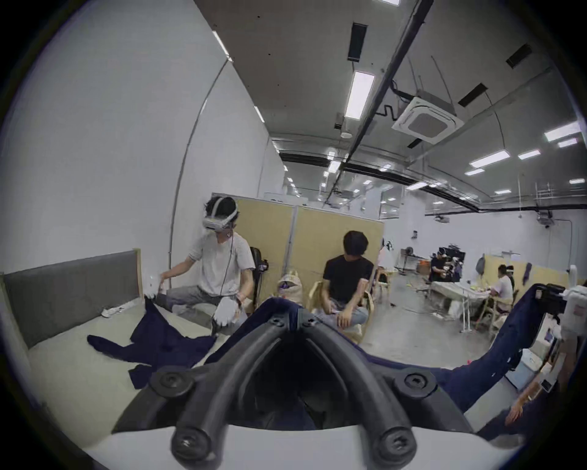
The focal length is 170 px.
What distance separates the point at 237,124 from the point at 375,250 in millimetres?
2449

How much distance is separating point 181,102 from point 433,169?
9118mm

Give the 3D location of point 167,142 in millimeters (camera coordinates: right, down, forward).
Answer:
(-1041, -773, 1053)

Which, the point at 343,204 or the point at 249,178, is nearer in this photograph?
the point at 249,178

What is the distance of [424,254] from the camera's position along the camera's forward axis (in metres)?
6.455

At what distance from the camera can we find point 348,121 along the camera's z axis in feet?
16.909

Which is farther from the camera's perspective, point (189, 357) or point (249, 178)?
point (249, 178)

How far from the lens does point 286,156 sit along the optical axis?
6494 millimetres

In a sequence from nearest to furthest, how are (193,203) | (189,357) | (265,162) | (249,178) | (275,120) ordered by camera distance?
1. (189,357)
2. (193,203)
3. (249,178)
4. (265,162)
5. (275,120)

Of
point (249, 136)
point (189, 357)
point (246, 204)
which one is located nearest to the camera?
point (189, 357)

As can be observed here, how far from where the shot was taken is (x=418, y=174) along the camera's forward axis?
5930 mm

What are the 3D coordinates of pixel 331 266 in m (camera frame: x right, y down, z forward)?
(0.354, 0.290, 1.583)

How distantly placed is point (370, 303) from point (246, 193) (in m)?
2.638

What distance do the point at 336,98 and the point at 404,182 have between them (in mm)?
4137

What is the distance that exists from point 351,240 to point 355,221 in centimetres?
50.8

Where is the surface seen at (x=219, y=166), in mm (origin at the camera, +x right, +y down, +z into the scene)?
(-943, -877, 1963)

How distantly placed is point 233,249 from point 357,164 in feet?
21.533

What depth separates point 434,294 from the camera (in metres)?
3.044

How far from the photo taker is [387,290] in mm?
2838

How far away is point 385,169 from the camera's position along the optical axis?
625.4 centimetres

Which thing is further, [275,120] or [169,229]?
[275,120]

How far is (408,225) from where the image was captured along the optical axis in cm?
660.0

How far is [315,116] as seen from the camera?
212.31 inches
